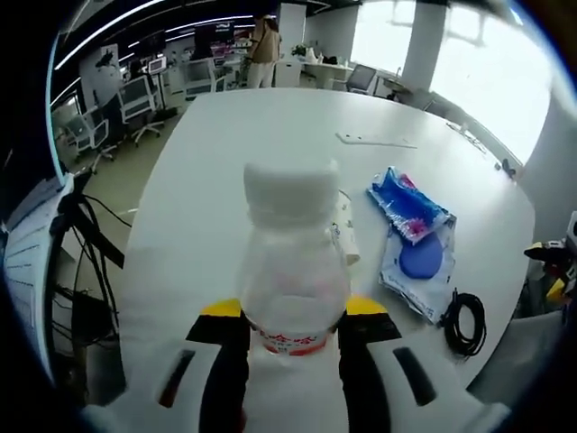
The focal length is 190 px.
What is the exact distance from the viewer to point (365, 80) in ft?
6.107

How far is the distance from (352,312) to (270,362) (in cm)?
12.4

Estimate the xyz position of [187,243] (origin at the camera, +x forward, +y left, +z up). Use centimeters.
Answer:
(22.3, 14.2, -3.8)

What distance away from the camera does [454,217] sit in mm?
255

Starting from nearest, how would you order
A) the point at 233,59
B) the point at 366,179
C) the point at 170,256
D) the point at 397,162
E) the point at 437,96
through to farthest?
the point at 170,256 < the point at 366,179 < the point at 397,162 < the point at 437,96 < the point at 233,59

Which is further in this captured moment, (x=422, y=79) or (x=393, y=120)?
(x=422, y=79)

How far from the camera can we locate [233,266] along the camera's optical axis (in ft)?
0.692

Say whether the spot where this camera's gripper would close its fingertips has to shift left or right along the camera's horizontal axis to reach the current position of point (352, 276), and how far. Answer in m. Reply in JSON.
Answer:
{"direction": "right", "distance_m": 0.074}

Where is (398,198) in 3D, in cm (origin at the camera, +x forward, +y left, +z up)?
(27.5, -17.0, 2.7)

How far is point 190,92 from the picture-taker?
1.923 m

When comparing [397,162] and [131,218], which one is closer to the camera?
[397,162]

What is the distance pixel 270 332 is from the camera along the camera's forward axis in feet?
0.259

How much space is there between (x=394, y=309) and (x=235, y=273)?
0.641 ft

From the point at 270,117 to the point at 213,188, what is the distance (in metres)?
0.323

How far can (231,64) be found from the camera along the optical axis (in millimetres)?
2016

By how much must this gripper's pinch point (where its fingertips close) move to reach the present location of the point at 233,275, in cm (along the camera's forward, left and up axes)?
(8.0, 6.7, -2.0)

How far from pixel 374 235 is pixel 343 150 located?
9.07 inches

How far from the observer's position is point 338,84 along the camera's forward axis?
2.681 metres

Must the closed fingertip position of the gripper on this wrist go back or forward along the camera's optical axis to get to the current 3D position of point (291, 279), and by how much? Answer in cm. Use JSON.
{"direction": "back", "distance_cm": 5.2}

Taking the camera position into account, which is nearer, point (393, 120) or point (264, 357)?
point (264, 357)

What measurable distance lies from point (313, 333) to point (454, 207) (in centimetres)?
44.4

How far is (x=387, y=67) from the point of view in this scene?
240.7 cm

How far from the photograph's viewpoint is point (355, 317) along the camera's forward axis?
0.081 m

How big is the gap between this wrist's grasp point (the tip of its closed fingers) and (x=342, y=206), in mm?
115

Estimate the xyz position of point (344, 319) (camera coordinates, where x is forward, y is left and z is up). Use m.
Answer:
(0.083, -0.026, -0.053)

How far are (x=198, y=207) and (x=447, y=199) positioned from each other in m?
0.511

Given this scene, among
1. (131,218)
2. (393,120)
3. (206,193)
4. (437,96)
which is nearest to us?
(206,193)
